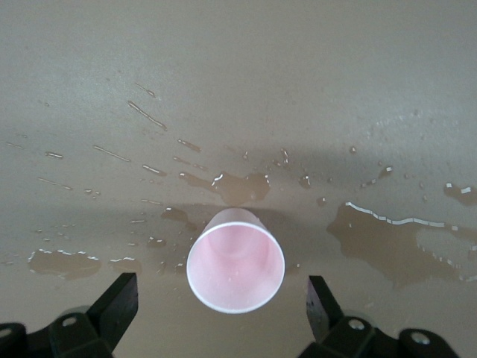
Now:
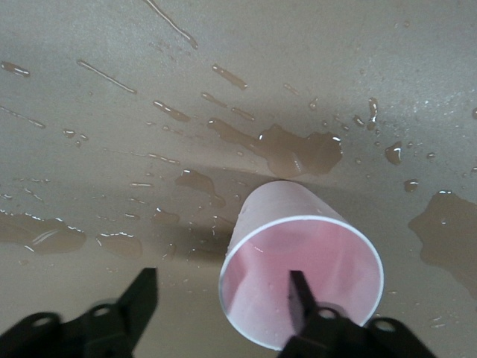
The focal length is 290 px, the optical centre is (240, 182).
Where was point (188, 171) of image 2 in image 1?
[169, 208]
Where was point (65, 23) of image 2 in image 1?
[85, 125]
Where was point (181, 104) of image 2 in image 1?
[160, 165]
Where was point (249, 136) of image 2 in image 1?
[206, 181]
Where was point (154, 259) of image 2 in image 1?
[151, 275]
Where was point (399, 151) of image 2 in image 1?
[308, 179]
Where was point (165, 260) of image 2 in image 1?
[159, 275]
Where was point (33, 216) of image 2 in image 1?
[64, 252]
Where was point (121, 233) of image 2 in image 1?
[125, 257]
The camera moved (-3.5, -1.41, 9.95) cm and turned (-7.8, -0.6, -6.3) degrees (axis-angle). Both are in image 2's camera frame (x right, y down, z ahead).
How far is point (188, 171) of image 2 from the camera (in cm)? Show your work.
Same point in image 1: (169, 208)
Lens distortion: small
Corrected for the turn = (169, 208) rotated by (7.8, 0.6, 6.3) degrees = (172, 161)
Shift in x = 172 − 188 = -16 px
Pixels from centre = 172 − 240 = -68 px
Depth = (focal length × move right − pixels from centre × move ahead) ÷ shift = (290 × (-3.5) − (-68) × 9.95) ÷ (-16) = (-1015 − (-676.6)) ÷ (-16) = -338.4 ÷ (-16) = 21.1 cm
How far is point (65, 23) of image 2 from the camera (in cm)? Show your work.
Same point in image 1: (85, 125)
Lens distortion: small
Corrected for the turn = (85, 125) rotated by (7.8, 0.6, 6.3) degrees = (92, 66)
Shift in y = 66 − 23 = 43 px
Pixels from centre = 66 − 182 = -116 px
Depth = (focal length × move down − pixels from centre × move ahead) ÷ shift = (290 × (-1.41) − (-116) × 9.95) ÷ 43 = (-408.9 − (-1154.2)) ÷ 43 = 745.3 ÷ 43 = 17.3 cm
